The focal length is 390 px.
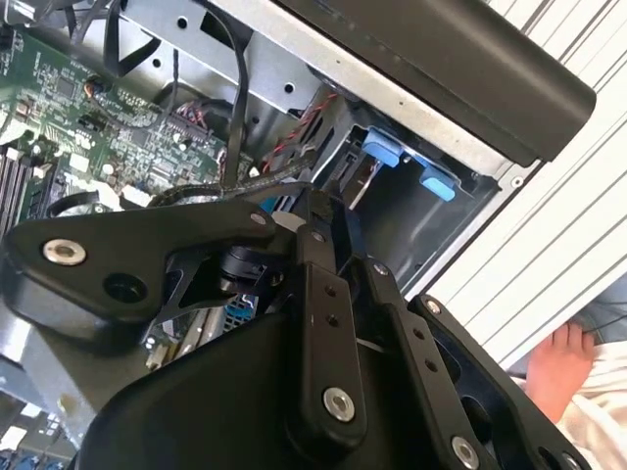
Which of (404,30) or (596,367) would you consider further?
(596,367)

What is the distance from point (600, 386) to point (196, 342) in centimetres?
68.0

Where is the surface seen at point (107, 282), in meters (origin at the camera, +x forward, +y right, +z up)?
(0.068, -0.036, -0.008)

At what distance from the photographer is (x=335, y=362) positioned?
2.83 inches

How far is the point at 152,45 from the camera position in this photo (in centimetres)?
24.7

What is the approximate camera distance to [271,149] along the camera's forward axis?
31.8cm

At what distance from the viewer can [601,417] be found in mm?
610

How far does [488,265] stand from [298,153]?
0.269 metres

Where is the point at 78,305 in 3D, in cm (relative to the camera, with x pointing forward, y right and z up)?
(6.1, -3.7, -1.1)

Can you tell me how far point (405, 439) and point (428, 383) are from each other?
12 millimetres

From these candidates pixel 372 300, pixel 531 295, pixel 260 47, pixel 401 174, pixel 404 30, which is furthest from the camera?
pixel 531 295

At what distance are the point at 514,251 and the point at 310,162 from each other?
0.281 meters

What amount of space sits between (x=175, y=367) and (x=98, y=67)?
294 mm

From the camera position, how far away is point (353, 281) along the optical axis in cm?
12.4

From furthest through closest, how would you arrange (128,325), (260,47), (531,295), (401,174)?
(531,295) → (401,174) → (260,47) → (128,325)

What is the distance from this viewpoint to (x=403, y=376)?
0.269 feet

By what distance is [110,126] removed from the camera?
0.967 feet

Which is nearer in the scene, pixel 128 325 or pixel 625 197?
pixel 128 325

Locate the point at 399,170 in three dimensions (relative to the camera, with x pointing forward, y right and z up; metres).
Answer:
(0.269, 0.060, 0.044)

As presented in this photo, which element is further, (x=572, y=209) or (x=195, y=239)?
(x=572, y=209)

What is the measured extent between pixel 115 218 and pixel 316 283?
46 millimetres

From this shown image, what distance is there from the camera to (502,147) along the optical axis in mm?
153

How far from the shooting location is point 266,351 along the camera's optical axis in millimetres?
77
